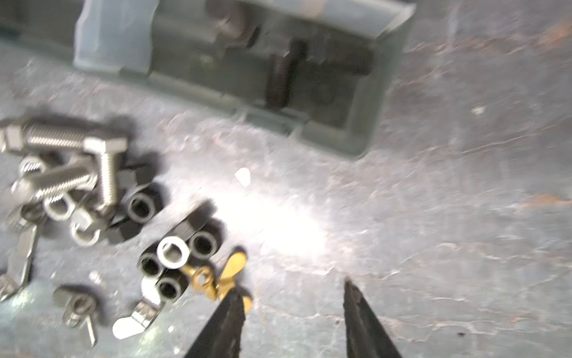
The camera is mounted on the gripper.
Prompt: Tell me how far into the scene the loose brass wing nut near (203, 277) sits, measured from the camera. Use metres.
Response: 0.211 m

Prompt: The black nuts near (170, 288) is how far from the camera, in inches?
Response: 8.5 in

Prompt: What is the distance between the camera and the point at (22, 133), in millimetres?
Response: 176 mm

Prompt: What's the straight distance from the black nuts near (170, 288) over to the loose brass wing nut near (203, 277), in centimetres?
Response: 3.0 cm

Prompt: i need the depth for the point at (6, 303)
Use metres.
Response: 0.247 m

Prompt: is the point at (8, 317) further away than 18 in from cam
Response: No

